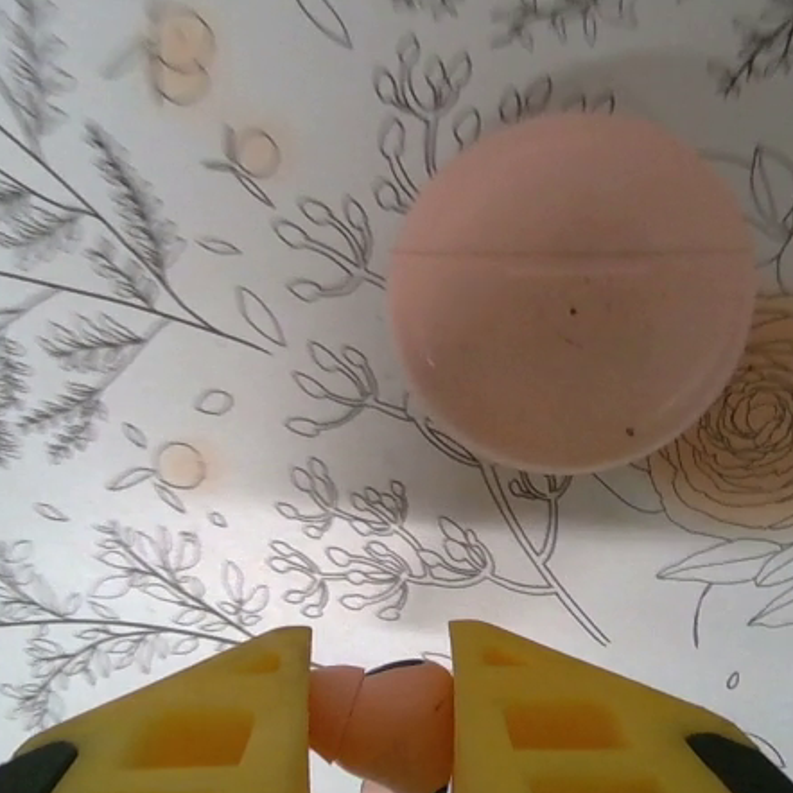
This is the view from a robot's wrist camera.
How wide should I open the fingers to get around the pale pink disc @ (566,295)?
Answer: ~47 millimetres.
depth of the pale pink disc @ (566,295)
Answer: ~90 millimetres.
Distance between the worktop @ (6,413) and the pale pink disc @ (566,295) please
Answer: ~100 millimetres.
